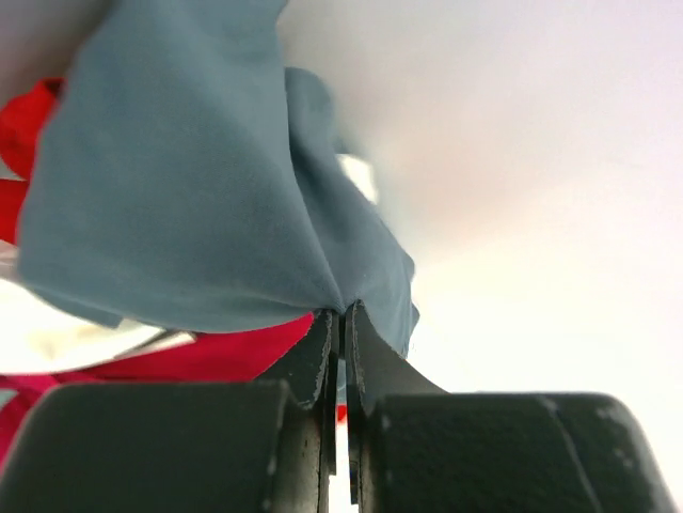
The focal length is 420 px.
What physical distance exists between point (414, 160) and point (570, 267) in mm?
170

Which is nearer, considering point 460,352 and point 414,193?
point 414,193

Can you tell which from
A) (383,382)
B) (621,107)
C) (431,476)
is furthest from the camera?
(621,107)

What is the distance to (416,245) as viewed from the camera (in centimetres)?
48.1

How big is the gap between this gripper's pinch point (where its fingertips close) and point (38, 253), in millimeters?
153

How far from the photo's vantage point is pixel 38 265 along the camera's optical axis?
19.5cm

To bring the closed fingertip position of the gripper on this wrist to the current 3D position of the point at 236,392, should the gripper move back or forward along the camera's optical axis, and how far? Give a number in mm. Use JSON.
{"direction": "back", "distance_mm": 116}

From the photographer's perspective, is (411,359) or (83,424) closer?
(83,424)

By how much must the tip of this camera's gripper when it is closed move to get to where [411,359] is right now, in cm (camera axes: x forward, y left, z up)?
(41.4, -8.8, -11.8)

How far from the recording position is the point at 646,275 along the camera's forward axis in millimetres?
328

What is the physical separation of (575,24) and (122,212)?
0.276 meters

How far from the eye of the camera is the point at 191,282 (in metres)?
0.194

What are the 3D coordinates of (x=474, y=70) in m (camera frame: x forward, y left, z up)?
(0.301, -0.092, 0.137)

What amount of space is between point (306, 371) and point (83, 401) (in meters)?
0.054

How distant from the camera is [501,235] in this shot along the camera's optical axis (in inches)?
15.48

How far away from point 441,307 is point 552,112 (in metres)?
0.300

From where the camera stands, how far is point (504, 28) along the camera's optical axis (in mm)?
270

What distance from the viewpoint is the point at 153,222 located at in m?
0.203

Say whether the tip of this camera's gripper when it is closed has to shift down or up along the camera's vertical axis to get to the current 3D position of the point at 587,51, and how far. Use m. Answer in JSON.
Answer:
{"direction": "up", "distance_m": 0.144}

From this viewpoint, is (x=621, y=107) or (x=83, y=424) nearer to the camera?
(x=83, y=424)

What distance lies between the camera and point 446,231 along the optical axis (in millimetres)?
434

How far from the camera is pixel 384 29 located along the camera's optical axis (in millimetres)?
322

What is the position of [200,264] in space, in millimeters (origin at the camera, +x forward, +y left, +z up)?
(194, 69, -3)

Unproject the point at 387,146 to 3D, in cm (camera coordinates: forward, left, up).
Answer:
(40.5, -3.9, 10.8)

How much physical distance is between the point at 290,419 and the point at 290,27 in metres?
0.407

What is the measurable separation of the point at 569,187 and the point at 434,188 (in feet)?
0.401

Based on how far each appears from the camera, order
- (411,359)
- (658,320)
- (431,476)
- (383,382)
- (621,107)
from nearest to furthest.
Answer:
(431,476), (383,382), (621,107), (658,320), (411,359)
